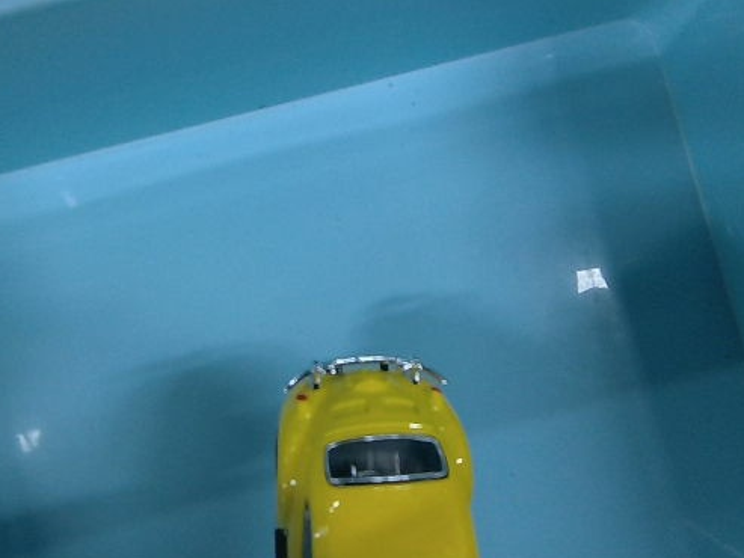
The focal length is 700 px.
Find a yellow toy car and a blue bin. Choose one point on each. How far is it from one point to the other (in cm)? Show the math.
Yellow toy car: at (375, 527), depth: about 13.5 cm
Blue bin: at (479, 127), depth: about 25.2 cm
Offset in the image plane: about 10.7 cm
Depth offset = 25.2 - 13.5 = 11.7 cm
Distance = sqrt(offset in the image plane^2 + depth offset^2) = sqrt(10.7^2 + 11.7^2) = 15.9 cm
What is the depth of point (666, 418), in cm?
24.7
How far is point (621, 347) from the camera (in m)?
0.248
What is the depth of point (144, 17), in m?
0.166
